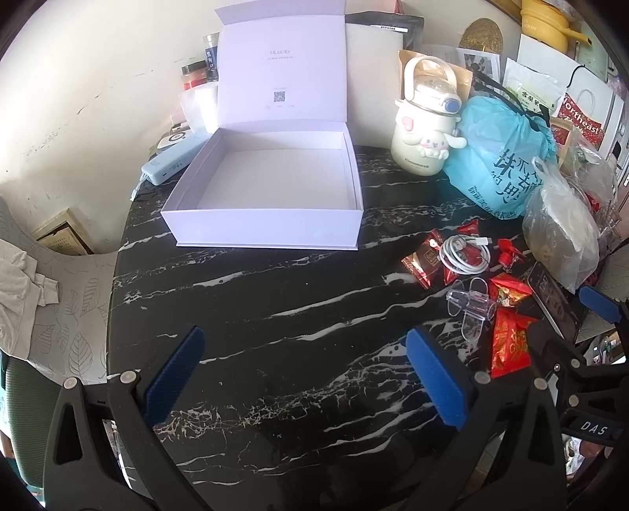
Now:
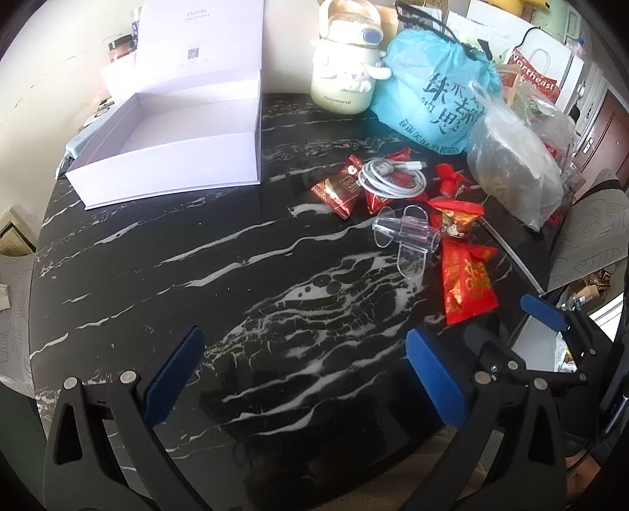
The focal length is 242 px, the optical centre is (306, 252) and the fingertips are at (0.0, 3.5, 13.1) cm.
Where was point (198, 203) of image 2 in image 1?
[303, 262]
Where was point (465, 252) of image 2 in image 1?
[513, 323]
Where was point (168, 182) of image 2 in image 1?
[273, 239]
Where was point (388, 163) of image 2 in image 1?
[462, 239]
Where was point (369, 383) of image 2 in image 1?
[432, 419]
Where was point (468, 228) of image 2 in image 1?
[517, 303]
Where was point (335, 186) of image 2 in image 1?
[421, 261]
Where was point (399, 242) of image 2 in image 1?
[464, 311]
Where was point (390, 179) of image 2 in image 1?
[463, 255]
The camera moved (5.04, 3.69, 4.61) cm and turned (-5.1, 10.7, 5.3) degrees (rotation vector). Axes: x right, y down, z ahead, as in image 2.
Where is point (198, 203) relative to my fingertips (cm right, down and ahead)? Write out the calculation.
Same point in image 1: (303, 262)
Lens distortion: too large to triangulate
Depth ≈ 21.2 cm
Right of the camera ≈ -10.3 cm
Down from the camera ≈ -4.7 cm
From the fingertips = (right, down, depth) − fingertips = (-10.3, -4.7, 21.2) − (0.0, 3.5, 13.1) = (-10.3, -8.2, 8.1) cm
Would the fingertips close on that exact spot? no
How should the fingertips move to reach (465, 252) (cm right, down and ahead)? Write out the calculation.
Same point in image 1: (513, 323)
Lens distortion: too large to triangulate
Depth ≈ 16.8 cm
Right of the camera ≈ 13.1 cm
Down from the camera ≈ 0.0 cm
From the fingertips = (right, down, depth) − fingertips = (13.1, 0.0, 16.8) − (0.0, 3.5, 13.1) = (13.1, -3.5, 3.7) cm
Would the fingertips close on that exact spot? no
